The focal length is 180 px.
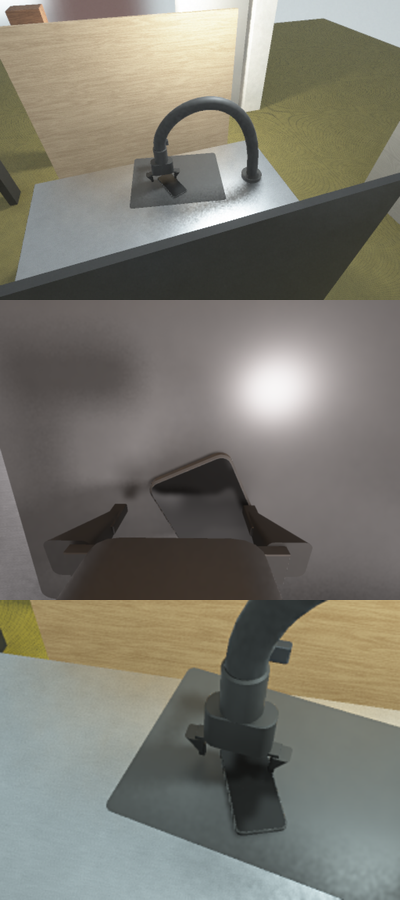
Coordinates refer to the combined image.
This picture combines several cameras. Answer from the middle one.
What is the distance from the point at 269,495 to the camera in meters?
0.15

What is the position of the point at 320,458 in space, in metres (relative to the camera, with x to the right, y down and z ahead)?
(0.094, 0.007, 0.138)

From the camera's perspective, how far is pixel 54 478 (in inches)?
5.57

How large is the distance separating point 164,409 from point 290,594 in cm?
23.1

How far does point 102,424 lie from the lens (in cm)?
12.7

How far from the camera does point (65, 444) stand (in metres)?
0.13

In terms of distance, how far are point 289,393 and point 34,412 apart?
17.8cm

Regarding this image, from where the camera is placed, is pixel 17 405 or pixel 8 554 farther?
pixel 8 554

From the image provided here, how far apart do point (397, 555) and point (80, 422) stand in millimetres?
309

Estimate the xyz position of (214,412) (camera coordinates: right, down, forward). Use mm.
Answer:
(10, -27, 125)

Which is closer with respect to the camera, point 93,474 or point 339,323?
point 339,323

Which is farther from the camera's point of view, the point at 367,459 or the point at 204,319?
the point at 367,459

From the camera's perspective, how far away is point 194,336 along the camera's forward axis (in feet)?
0.36

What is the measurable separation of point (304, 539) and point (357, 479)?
0.230ft

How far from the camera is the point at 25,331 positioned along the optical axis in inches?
4.24

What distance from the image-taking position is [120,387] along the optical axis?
0.391ft

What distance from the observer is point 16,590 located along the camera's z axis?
0.19 metres
